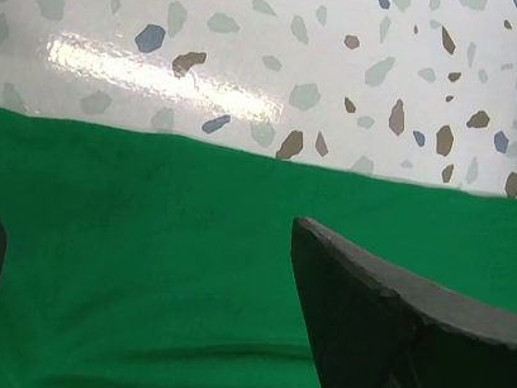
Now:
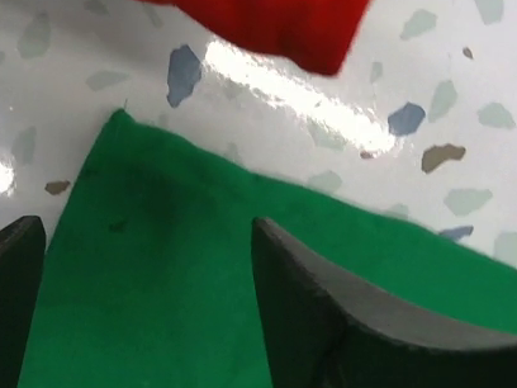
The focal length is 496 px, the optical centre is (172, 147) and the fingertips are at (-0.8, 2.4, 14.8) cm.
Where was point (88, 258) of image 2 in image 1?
out of view
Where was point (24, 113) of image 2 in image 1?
out of view
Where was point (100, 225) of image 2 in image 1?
out of view
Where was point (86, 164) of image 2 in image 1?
out of view
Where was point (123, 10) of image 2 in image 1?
out of view
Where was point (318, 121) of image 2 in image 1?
[77, 52]
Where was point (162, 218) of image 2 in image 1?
out of view
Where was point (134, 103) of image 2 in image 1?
out of view
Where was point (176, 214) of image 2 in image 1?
out of view
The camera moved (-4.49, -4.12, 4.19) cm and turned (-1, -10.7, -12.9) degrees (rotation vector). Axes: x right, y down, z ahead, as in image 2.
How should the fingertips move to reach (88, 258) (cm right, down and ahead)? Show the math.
Same point in image 1: out of view, so can't triangulate
Depth ~ 18.2 cm
Right of the camera = (x - centre x) * depth / focal length = (88 - 172) * 18.2 / 496 = -3.1 cm
Down from the camera = (y - centre y) * depth / focal length = (258 - 147) * 18.2 / 496 = 4.1 cm
Offset = (right, down, depth) - fingertips = (-3.1, 4.1, 18.2) - (-0.8, 2.4, 14.8) = (-2.3, 1.7, 3.4) cm
Between the fingers? no
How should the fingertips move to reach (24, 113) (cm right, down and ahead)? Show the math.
Same point in image 1: out of view, so can't triangulate
Depth ~ 17.1 cm
Right of the camera = (x - centre x) * depth / focal length = (24 - 172) * 17.1 / 496 = -5.1 cm
Down from the camera = (y - centre y) * depth / focal length = (113 - 147) * 17.1 / 496 = -1.2 cm
Offset = (right, down, depth) - fingertips = (-5.1, -1.2, 17.1) - (-0.8, 2.4, 14.8) = (-4.3, -3.6, 2.3) cm
Between the fingers? no
